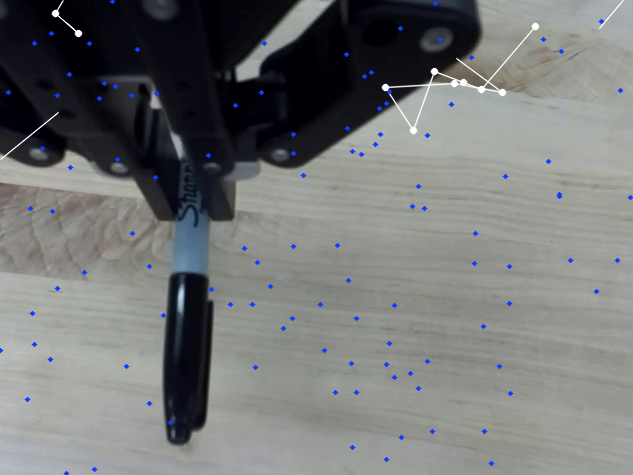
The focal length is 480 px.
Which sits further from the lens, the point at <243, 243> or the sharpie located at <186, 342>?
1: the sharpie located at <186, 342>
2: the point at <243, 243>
2
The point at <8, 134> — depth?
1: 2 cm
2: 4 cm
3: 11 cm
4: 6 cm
3
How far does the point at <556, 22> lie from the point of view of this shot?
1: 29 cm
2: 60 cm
1
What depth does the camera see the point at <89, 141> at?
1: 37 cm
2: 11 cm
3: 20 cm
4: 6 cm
2
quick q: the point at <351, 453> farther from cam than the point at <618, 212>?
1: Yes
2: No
2
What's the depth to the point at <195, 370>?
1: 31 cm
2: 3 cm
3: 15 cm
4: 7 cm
3
